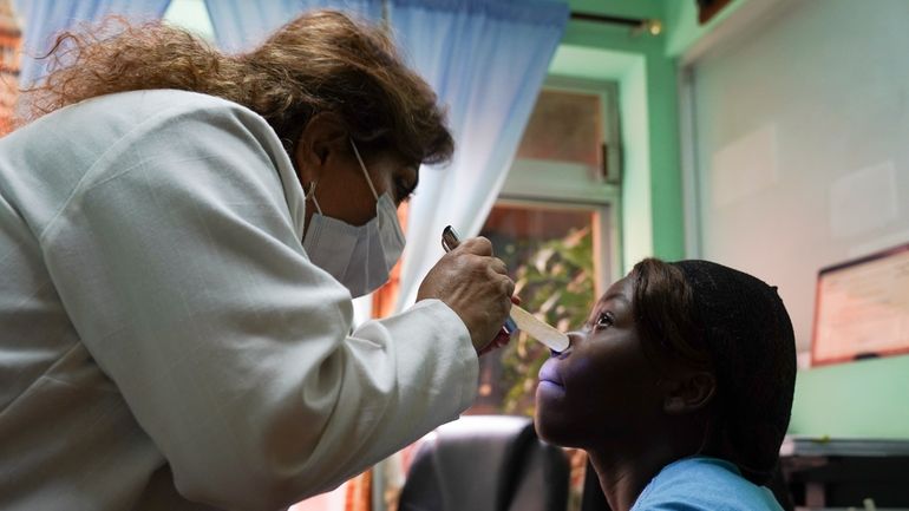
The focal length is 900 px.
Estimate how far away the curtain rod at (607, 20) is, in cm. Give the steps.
Opposite edges: (569, 15), (645, 23)
Actual size ≈ 25.0 cm
Apparent size = √((645 - 569)² + (23 - 15)²) = 76 px
Distance = focal length × actual size / apparent size = 900 × 25.0 / 76 = 296.1 cm
